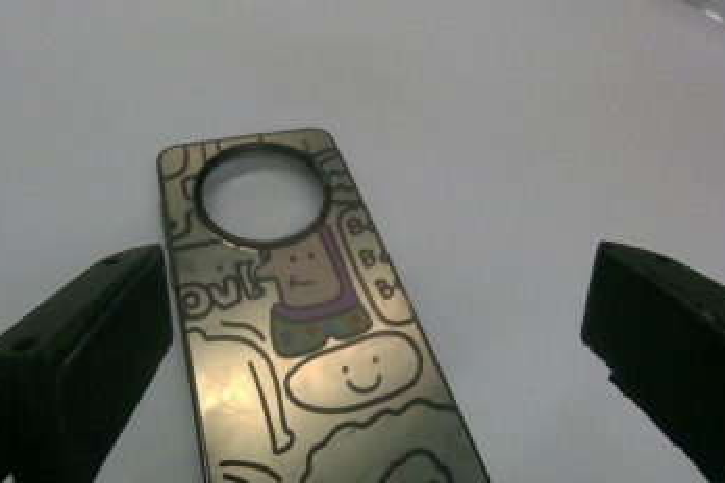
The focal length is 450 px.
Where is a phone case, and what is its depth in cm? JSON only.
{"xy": [326, 407], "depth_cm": 14.3}
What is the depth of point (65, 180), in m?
0.200
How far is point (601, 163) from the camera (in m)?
0.246
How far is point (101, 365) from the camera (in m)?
0.068
